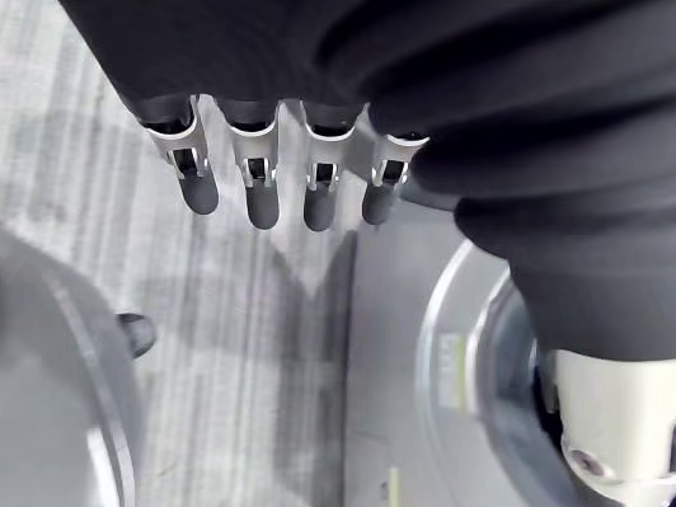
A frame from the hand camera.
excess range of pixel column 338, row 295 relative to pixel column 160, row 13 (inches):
24.5
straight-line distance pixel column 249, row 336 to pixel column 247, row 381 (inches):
2.7
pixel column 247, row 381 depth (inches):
22.6
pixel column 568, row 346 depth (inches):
4.1
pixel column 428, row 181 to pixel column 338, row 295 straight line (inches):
23.7
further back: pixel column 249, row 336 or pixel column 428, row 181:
pixel column 249, row 336
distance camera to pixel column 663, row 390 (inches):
4.1
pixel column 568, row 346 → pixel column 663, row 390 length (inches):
1.1
